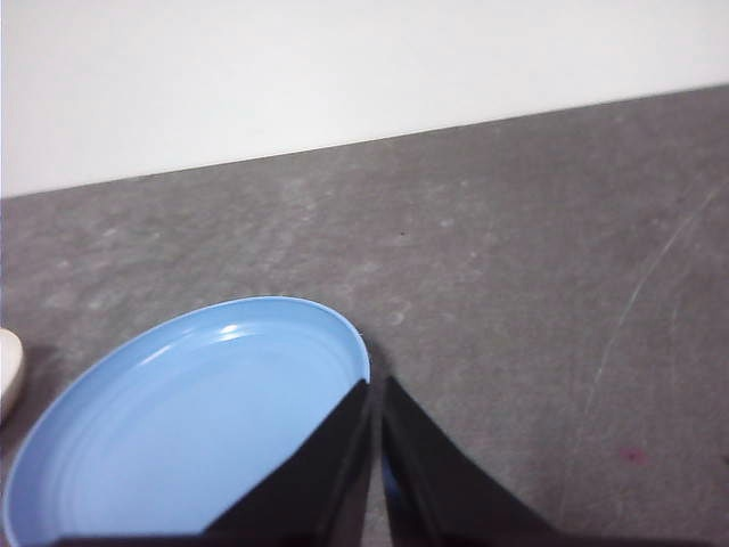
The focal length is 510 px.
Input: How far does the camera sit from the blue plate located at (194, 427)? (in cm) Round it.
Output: approx. 30 cm
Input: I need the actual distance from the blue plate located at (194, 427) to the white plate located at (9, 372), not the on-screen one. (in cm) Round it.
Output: approx. 17 cm
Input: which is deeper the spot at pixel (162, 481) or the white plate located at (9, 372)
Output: the white plate located at (9, 372)
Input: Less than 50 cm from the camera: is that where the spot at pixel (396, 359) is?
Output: yes
